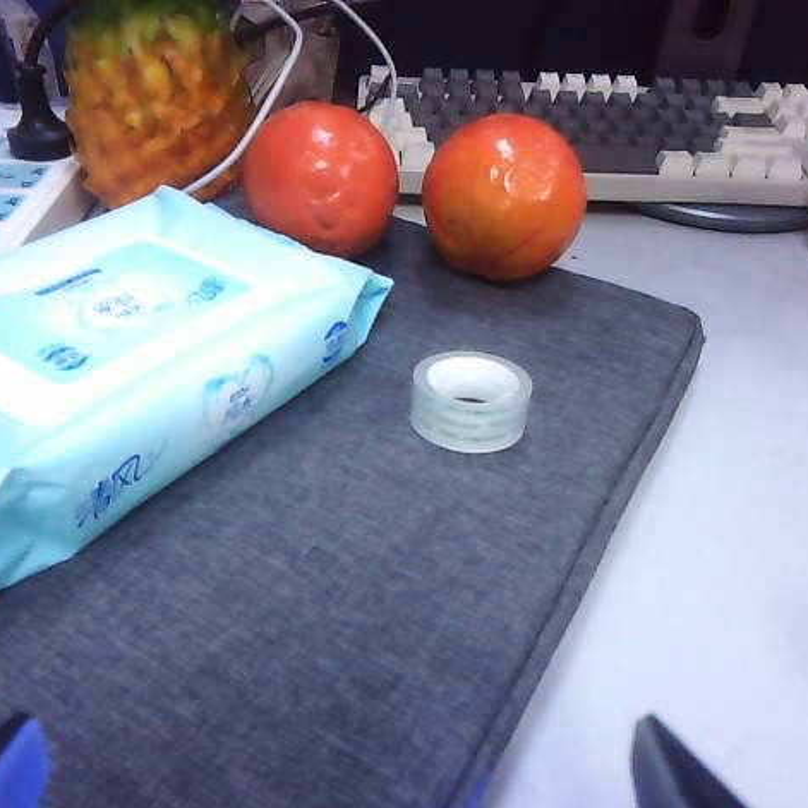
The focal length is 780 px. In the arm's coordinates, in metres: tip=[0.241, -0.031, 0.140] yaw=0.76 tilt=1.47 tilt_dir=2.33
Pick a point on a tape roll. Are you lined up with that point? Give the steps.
Tape roll: at (472, 398)
Going straight down, the gripper lands: below the image
Gap right in the image ≈ 0.033 m
Gap up in the image ≈ 0.188 m
Image right, in the arm's axes = (cos(yaw), sin(yaw)) = (cos(0.76), sin(0.76)) = (0.725, 0.689)
Image up, in the arm's axes = (-sin(yaw), cos(yaw)) = (-0.689, 0.725)
Move = gap right × image right + gap up × image up = 0.033 × (0.725, 0.689) + 0.188 × (-0.689, 0.725) = (-0.106, 0.159) m
Target = tip + move = (0.241, -0.031) + (-0.106, 0.159) = (0.135, 0.128) m
Distance to move = √((-0.106)² + 0.159²) = 0.191 m
Lined up (within 0.02 m)? 0.191 ≥ 0.02, so no
